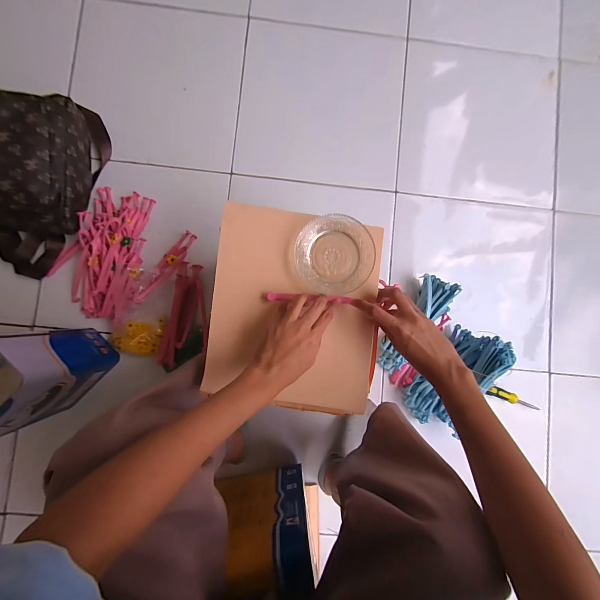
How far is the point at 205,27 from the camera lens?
67.8 cm

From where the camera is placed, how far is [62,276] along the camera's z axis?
0.645 meters

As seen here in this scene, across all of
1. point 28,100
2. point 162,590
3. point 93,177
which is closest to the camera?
point 162,590

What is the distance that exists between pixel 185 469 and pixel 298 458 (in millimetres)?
437

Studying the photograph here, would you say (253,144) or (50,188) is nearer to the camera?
(50,188)

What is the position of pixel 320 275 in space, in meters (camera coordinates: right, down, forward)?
(0.031, -0.036, 0.424)

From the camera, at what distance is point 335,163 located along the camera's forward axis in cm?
70.7

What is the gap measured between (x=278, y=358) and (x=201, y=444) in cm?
12.3

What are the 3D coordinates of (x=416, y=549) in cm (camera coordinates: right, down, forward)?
(11.2, 24.0, 27.6)

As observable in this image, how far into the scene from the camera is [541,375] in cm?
66.0

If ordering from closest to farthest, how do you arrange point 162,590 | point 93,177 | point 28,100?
point 162,590 < point 28,100 < point 93,177

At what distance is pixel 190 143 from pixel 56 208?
307 millimetres

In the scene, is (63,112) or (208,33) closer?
(63,112)

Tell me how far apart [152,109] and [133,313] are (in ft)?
1.541

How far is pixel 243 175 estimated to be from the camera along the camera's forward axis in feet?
2.216

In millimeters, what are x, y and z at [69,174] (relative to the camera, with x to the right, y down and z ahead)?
(-449, -245, 560)

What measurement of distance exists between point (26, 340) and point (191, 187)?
430 millimetres

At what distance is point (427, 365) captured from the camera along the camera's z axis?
0.349 metres

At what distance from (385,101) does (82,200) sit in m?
0.724

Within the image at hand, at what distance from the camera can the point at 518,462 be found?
0.924 feet

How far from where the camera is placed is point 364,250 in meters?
0.421

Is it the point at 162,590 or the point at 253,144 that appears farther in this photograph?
the point at 253,144

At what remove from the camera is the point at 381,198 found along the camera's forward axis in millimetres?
682
